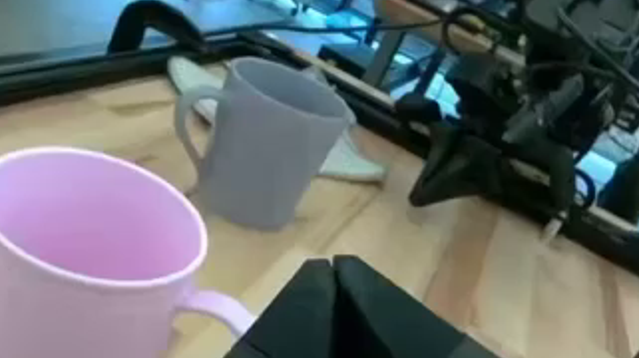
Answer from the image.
How far are you from the pink mug seen at column 82, row 283? Measure from the fingertips.
Answer: Approx. 117 mm.
